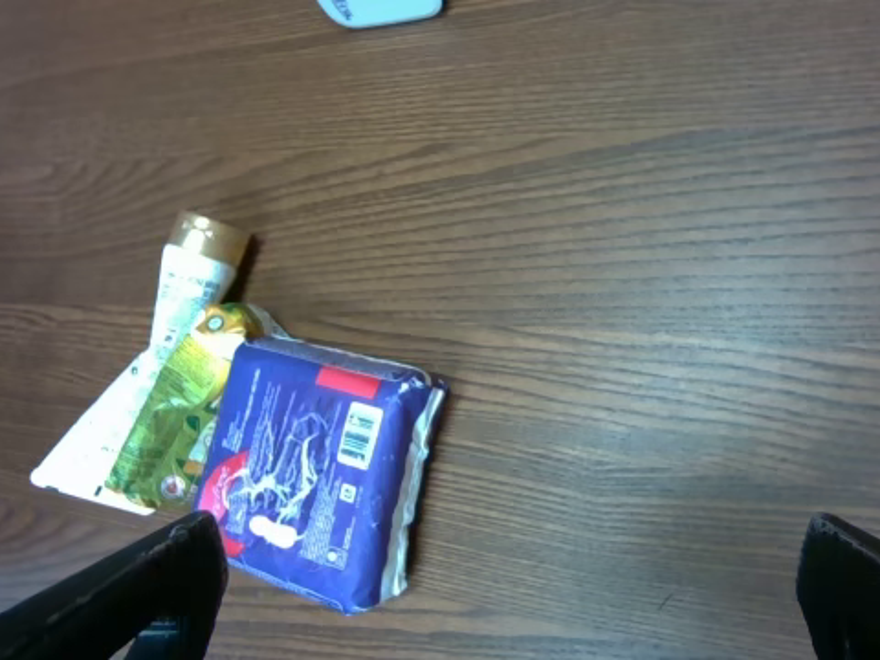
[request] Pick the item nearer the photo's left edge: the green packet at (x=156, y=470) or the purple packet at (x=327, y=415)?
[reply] the green packet
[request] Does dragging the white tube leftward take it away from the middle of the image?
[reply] yes
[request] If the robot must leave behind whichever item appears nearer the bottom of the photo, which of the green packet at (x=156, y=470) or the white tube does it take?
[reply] the white tube
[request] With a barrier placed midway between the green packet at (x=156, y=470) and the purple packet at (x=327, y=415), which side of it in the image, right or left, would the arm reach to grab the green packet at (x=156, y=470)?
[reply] left
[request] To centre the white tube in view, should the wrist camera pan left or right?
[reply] left
